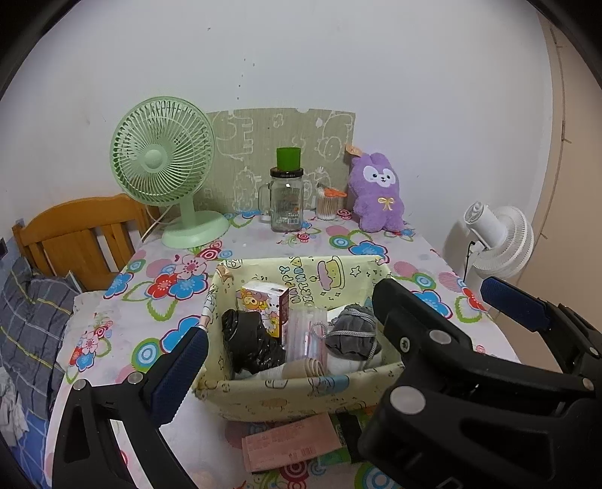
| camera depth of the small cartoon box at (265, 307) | 0.243 m |
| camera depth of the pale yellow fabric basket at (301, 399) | 0.147 m |
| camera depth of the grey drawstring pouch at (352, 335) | 0.214 m |
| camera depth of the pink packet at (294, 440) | 0.161 m |
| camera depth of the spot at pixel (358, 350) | 0.210 m |
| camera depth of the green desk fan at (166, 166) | 0.323 m |
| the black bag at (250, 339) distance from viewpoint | 0.208 m |
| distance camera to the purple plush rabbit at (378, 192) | 0.518 m |
